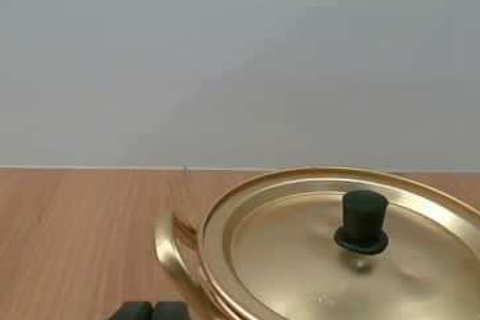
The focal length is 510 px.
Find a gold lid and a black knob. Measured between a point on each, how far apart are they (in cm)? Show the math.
Gold lid: pixel (445, 298), depth ~ 23.8 cm
Black knob: pixel (360, 235), depth ~ 25.9 cm
Offset in the image plane ~ 4.4 cm
Depth offset = 25.9 - 23.8 = 2.1 cm
Distance = sqrt(offset in the image plane**2 + depth offset**2) = sqrt(4.4**2 + 2.1**2) = 4.9 cm
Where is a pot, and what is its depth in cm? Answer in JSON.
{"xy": [360, 289], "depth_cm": 24.1}
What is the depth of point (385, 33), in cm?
44.0
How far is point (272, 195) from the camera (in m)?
0.32
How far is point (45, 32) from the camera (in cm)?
43.9
